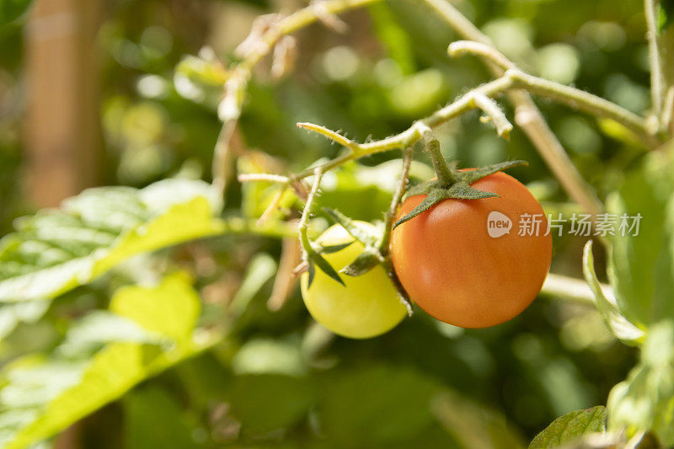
Work out how far the green unripe tomato at (357,295) is from the camera's viewpoint. (Unit: cm)
18.3 centimeters

What's the distance from my viewpoint to the tomato calyx at (454,187) in cm?
17.0 centimeters

In this picture, how far from the camera is the red tomato at (473,256) in cm?
16.4 centimeters

Say which is more distant from the camera: the spot at pixel (167,327) or the spot at pixel (625,291).
the spot at pixel (167,327)

Looking at this photo, what's the depth of the spot at pixel (104,372) in cm?
22.8 centimeters

Determine whether the spot at pixel (377,249) is located at a distance greater than 24 centimeters from the camera. Answer yes or no.
no

